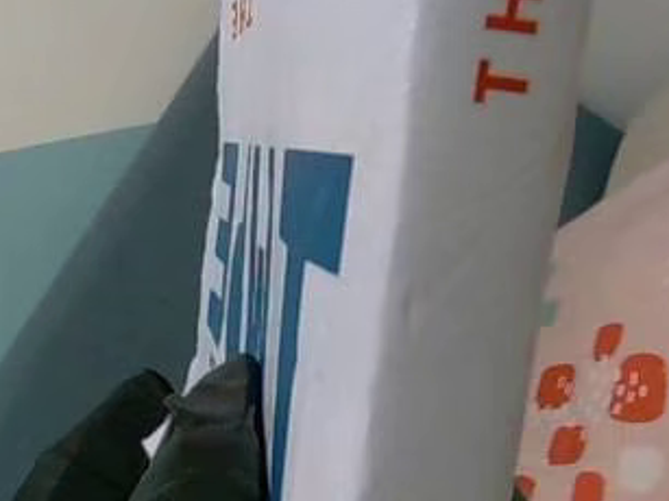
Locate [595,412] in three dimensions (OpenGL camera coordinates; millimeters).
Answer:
(151, -96, -539)

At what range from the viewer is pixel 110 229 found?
0.802 m

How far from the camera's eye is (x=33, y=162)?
33.10 inches

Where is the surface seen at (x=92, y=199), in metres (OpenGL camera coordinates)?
(-0.230, 0.048, -0.826)

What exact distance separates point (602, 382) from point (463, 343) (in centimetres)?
51.7

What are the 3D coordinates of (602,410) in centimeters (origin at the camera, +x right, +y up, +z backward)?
(15.4, -9.4, -53.6)

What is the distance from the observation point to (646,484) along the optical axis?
0.491 m

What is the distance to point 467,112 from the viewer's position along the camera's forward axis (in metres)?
0.060

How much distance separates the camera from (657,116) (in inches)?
38.61

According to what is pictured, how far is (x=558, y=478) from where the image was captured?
0.524 m

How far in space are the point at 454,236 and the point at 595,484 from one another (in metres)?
0.482

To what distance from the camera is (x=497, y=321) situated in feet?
0.203

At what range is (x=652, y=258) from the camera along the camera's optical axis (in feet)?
1.953

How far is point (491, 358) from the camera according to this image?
0.062m
